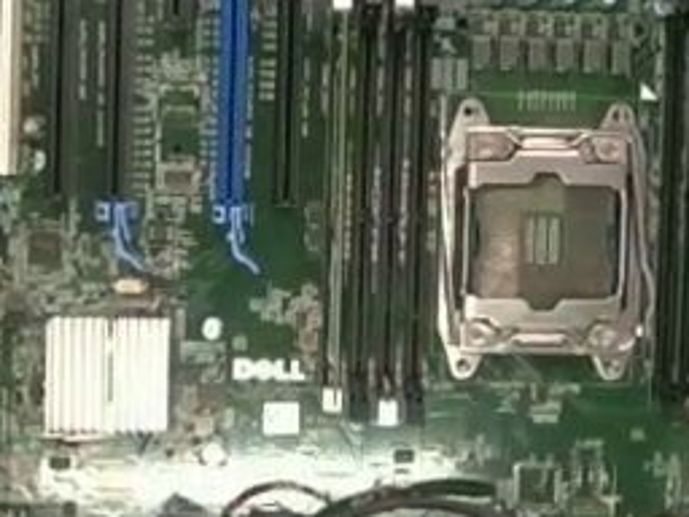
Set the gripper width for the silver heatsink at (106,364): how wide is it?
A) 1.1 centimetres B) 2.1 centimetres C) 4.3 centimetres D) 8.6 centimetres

C)

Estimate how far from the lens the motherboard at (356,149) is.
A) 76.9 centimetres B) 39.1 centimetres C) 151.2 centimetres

B)

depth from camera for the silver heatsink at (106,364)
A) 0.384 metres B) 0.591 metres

A)

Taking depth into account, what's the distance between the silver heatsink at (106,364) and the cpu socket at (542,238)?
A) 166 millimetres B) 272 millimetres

A)

